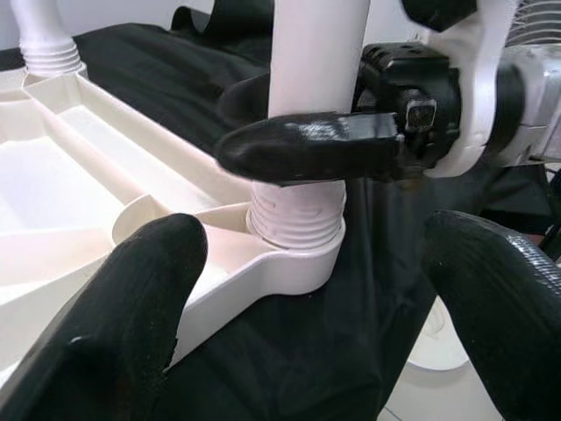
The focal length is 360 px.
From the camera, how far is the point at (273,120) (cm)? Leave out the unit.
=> 12.9
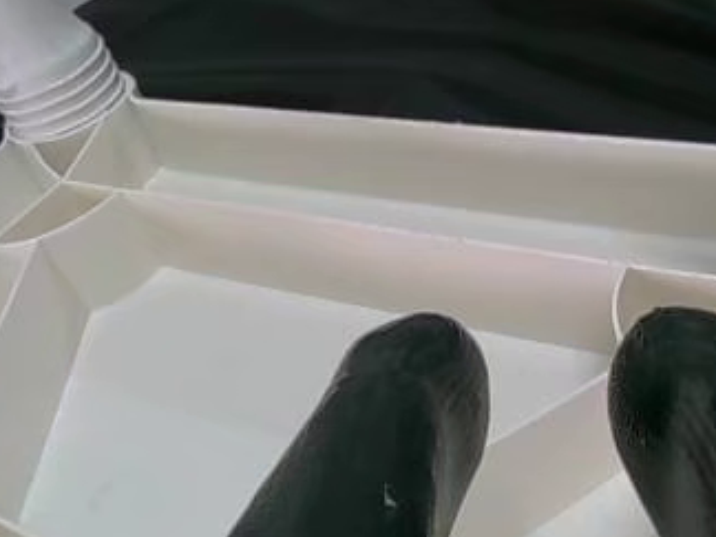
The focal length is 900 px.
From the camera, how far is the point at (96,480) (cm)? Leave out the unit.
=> 24.7
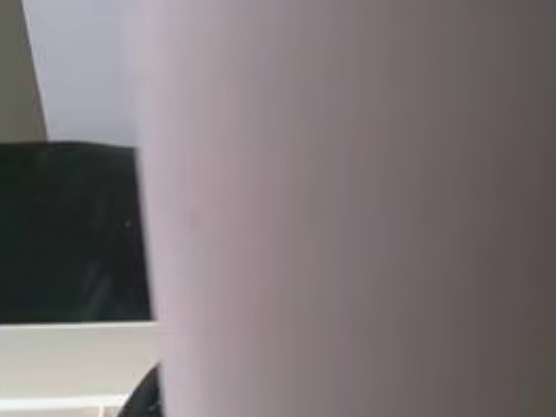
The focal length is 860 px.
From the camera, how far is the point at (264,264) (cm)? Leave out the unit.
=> 6.4
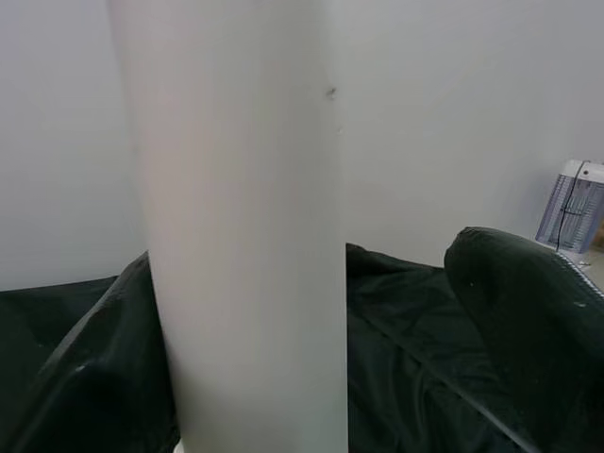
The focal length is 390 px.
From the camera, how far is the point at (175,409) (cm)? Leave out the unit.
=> 6.7
